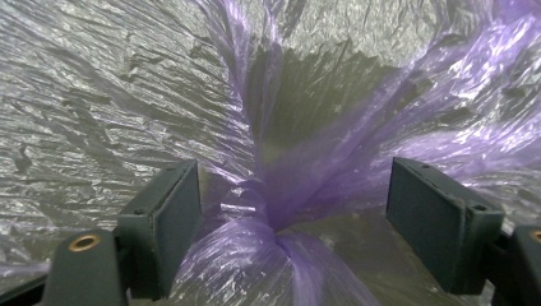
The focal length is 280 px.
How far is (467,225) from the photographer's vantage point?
0.210 feet

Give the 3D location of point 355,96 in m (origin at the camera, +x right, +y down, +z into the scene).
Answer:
(0.045, -0.030, 0.146)

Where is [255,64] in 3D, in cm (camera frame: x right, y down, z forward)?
(-0.7, -4.7, 14.8)

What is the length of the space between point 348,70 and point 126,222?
0.126 meters

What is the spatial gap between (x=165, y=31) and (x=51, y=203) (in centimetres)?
10.5

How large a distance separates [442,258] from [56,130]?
0.172 meters

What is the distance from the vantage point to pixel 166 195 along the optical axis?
2.86 inches

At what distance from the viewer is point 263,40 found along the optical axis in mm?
146

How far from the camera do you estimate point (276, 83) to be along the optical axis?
0.148m

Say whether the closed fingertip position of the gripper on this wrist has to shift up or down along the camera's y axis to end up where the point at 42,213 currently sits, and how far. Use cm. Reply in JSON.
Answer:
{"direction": "down", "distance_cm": 2.3}

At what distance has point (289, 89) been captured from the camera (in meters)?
0.147

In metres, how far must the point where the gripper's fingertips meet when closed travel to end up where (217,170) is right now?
0.048

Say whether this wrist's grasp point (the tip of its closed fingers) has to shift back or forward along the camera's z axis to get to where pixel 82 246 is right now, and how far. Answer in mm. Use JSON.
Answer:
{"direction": "back", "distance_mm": 52}

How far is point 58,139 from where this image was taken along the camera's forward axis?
0.139 metres

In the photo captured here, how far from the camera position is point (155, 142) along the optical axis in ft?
0.468

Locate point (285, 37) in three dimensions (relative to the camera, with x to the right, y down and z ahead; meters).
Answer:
(0.008, -0.060, 0.144)

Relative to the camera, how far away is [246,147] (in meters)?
0.147

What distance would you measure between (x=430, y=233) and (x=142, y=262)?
0.076 m

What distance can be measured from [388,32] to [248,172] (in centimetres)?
10.8

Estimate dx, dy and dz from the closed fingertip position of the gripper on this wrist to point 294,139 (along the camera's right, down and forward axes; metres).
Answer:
(0.004, -0.014, 0.037)

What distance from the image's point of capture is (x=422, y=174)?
0.083 m

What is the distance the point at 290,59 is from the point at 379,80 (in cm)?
4.9
